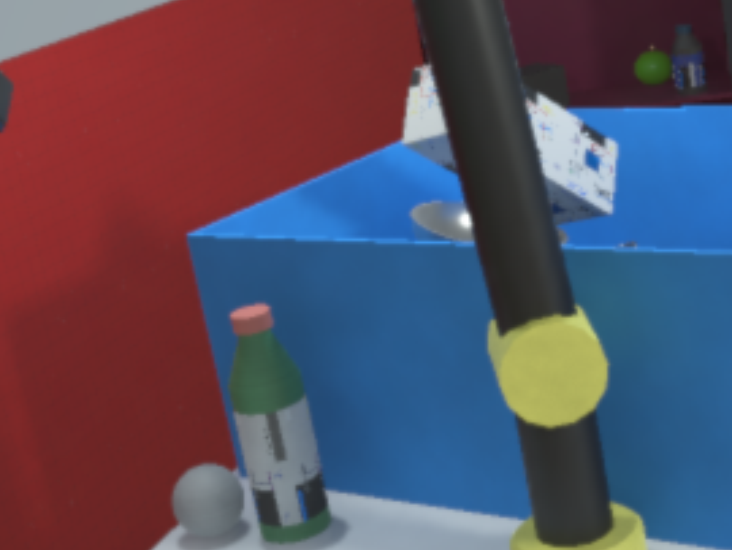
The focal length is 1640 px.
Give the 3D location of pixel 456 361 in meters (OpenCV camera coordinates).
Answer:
(0.068, 0.065, 1.232)

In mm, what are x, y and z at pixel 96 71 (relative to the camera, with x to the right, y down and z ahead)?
(-286, -216, 1769)

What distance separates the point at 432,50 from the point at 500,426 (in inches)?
12.98

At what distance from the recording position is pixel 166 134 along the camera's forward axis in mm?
1891

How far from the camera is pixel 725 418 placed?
1095mm

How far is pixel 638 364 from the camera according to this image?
1.126 metres

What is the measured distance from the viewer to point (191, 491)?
51.35 inches

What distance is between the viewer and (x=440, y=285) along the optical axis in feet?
3.993

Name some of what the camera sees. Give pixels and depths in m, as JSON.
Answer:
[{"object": "ball", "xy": [207, 499], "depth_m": 1.300}, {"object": "bottle", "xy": [275, 432], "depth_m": 1.263}]

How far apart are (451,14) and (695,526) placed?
40.5 centimetres

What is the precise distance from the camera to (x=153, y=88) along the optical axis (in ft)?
6.134

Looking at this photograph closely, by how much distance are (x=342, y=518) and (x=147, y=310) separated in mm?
589

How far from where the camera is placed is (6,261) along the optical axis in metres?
1.616

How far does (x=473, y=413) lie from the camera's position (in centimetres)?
123.9
